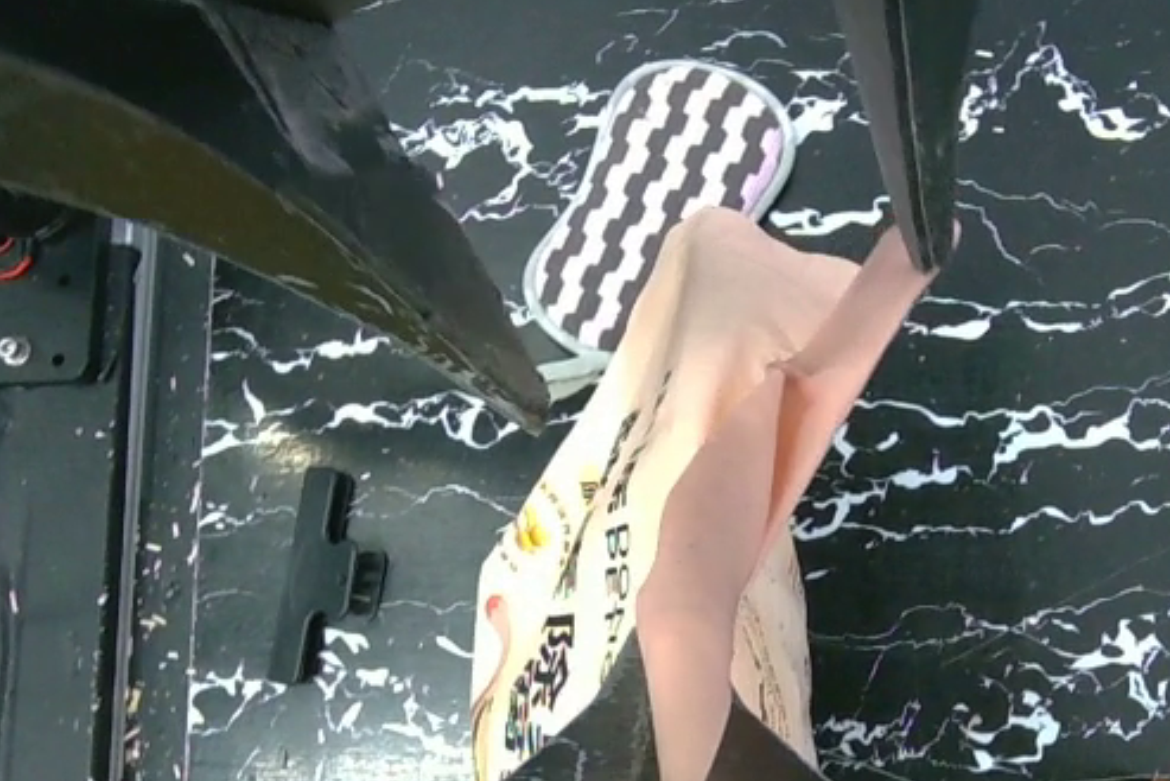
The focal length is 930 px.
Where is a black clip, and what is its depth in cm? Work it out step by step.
Location: (333, 580)
Edge pixels: (291, 572), (379, 589)
Apparent span = √((379 − 291)² + (589 − 572)²) = 90 px
True span ≈ 4.2 cm
Depth = focal length × true span ÷ apparent span = 930 × 4.2 ÷ 90 = 43.4 cm
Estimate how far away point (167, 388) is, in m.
0.456
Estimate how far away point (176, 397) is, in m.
0.454
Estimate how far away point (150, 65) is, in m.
0.104
